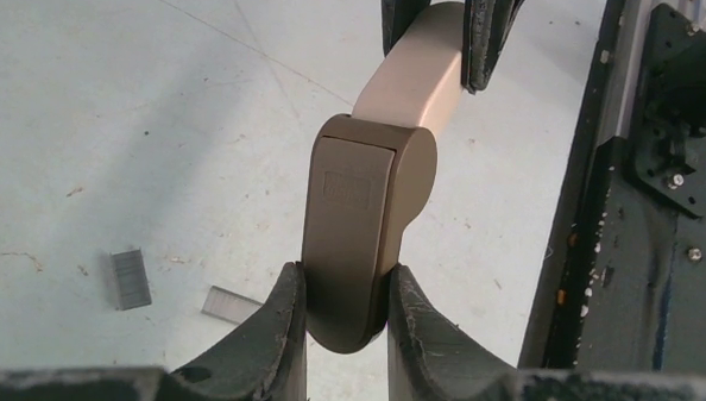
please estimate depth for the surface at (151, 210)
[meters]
0.242 meters

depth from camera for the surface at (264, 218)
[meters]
0.261 meters

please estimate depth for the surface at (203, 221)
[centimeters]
24.9 centimeters

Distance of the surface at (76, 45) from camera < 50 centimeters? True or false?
true

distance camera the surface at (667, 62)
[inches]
15.8 inches

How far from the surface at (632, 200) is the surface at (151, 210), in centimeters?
31.5 centimeters

